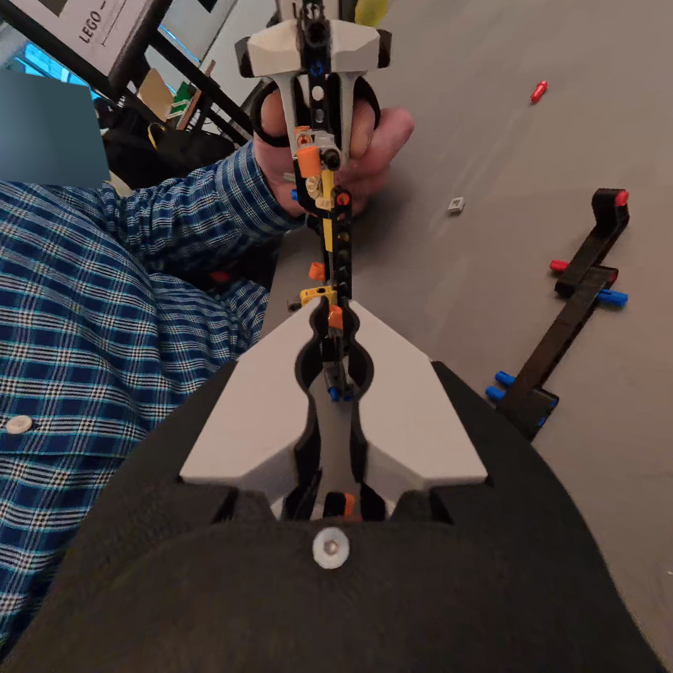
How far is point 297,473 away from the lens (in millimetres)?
72

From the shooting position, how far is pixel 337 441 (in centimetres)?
20.2

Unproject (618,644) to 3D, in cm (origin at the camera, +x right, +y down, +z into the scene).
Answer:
(3.9, 4.2, 4.5)

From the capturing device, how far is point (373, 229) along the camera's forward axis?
25.8 cm

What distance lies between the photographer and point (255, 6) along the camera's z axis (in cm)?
351.3

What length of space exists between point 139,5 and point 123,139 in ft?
3.27

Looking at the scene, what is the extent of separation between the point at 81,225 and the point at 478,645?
35.7 cm

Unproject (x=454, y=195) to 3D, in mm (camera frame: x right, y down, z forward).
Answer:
(79, -97, 210)

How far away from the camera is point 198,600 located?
0.04 m

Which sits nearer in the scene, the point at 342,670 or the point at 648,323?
the point at 342,670

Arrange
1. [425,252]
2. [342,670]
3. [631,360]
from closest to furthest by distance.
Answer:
[342,670]
[631,360]
[425,252]

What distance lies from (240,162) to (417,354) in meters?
0.27

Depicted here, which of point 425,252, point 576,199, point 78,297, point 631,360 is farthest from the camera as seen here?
point 78,297

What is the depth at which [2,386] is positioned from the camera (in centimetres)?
18.4

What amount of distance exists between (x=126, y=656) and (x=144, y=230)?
39.0 centimetres

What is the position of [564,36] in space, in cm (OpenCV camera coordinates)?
(14.3, -18.9, 19.3)

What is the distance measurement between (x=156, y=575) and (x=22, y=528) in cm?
20.4

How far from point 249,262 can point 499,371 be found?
1.127 ft

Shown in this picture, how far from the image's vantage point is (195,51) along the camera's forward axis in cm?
407.5

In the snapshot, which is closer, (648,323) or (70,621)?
(70,621)

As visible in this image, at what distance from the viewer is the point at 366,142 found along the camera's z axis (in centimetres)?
17.4

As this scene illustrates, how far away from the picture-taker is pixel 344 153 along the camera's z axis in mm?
172

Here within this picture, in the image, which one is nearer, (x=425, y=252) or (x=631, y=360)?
(x=631, y=360)
